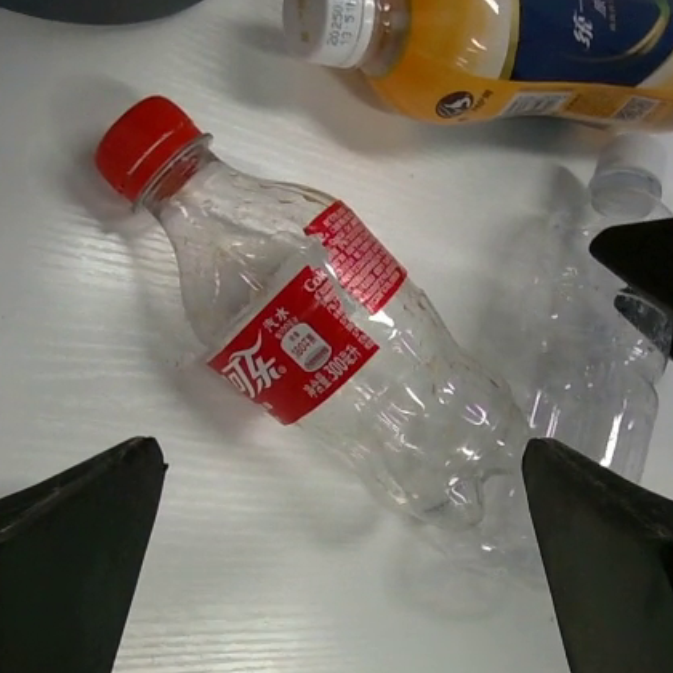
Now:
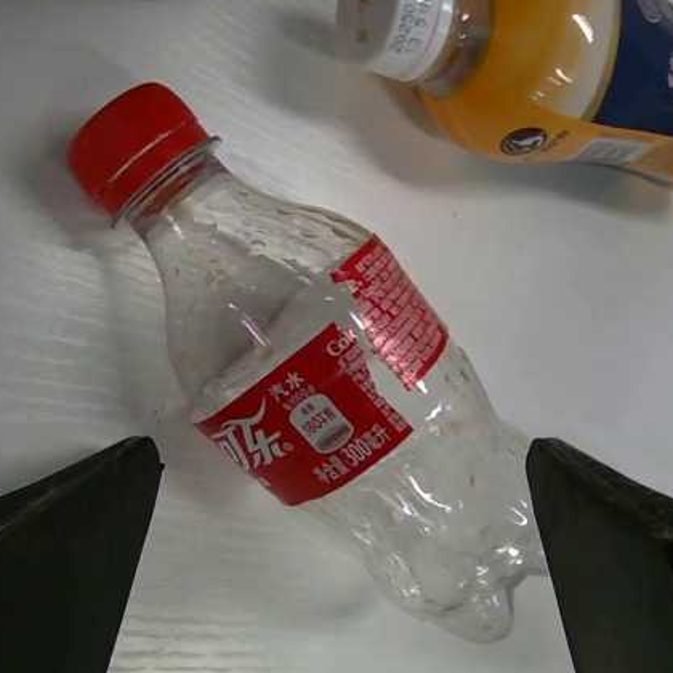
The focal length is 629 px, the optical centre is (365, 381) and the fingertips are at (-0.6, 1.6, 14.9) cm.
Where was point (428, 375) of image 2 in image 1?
[388, 304]
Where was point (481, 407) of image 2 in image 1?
[437, 331]
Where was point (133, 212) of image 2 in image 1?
[148, 197]
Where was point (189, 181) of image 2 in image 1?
[189, 170]
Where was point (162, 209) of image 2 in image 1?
[171, 195]
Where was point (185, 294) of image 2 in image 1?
[193, 259]
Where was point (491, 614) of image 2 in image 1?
[464, 504]
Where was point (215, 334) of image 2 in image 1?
[219, 287]
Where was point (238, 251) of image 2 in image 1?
[231, 221]
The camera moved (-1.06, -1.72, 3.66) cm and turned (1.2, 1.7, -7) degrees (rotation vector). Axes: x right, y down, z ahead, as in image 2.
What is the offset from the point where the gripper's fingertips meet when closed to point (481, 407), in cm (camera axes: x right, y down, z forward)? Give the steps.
In image 1: (437, 331)
Lens distortion: small
Without the rotation = (437, 331) rotated by (-1.2, -1.7, 7) degrees = (423, 352)
Disparity in x = 423 − 481 = -58 px
Pixels from centre = 423 − 365 = 58 px
Depth = (focal length × move right − pixels from centre × move ahead) / disparity = (629 × (-1.06) − 58 × 3.66) / (-58) = (-666.74 − 212.28) / (-58) = -879.02 / (-58) = 15.2 cm
Right of the camera = (x − centre x) × depth / focal length = (481 − 365) × 15.2 / 629 = 2.8 cm
Down from the camera = (y − centre y) × depth / focal length = (407 − 381) × 15.2 / 629 = 0.6 cm
From the fingertips = (right, down, depth) − fingertips = (2.8, 0.6, 15.2) − (-0.6, 1.6, 14.9) = (3.4, -1.0, 0.3) cm
Between the fingers? maybe
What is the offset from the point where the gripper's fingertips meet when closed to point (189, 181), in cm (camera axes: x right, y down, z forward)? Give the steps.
In image 1: (189, 170)
Lens distortion: small
Without the rotation = (189, 170) rotated by (-1.2, -1.7, 7) degrees = (196, 162)
Disparity in y = 162 − 181 = -19 px
Pixels from centre = 162 − 381 = -219 px
Depth = (focal length × move down − pixels from centre × move ahead) / disparity = (629 × (-1.72) − (-219) × 3.66) / (-19) = (-1081.88 − (-801.54)) / (-19) = -280.34 / (-19) = 14.8 cm
Right of the camera = (x − centre x) × depth / focal length = (189 − 365) × 14.8 / 629 = -4.1 cm
Down from the camera = (y − centre y) × depth / focal length = (181 − 381) × 14.8 / 629 = -4.7 cm
From the fingertips = (right, down, depth) − fingertips = (-4.1, -4.7, 14.8) − (-0.6, 1.6, 14.9) = (-3.5, -6.3, -0.1) cm
Between the fingers? no
